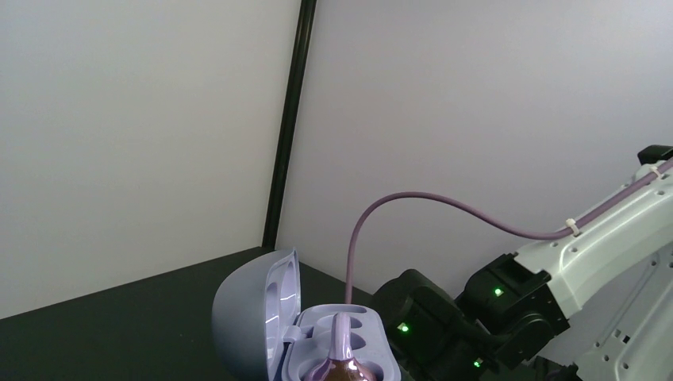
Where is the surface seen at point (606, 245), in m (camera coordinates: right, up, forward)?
(0.242, -0.047, 0.309)

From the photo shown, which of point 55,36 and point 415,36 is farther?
point 415,36

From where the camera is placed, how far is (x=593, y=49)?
0.601m

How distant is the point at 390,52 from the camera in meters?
0.785

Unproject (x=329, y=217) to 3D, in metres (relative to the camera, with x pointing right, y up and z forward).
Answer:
(-0.025, -0.062, 0.904)

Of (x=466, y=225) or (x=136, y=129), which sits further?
(x=466, y=225)

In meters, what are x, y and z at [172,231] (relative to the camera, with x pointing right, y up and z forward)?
(-0.355, -0.081, 0.733)

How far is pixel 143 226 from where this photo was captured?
67.1cm

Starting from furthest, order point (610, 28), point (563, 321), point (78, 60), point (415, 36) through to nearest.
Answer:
point (415, 36) → point (610, 28) → point (78, 60) → point (563, 321)

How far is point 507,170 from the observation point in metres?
0.685

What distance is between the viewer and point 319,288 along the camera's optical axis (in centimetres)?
80.5

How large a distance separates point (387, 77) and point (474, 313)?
602mm

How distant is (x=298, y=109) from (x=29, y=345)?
71.3 centimetres

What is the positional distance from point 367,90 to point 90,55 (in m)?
0.540

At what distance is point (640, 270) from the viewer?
60.0 centimetres

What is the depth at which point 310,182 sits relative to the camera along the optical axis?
36.65 inches

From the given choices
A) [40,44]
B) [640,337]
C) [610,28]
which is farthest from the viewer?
[610,28]

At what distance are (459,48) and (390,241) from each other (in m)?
0.448

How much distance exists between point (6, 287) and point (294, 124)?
66.0 centimetres

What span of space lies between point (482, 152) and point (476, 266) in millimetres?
240

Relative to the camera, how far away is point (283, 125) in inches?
36.93

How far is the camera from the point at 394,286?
1.074 feet

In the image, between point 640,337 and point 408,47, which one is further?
point 408,47
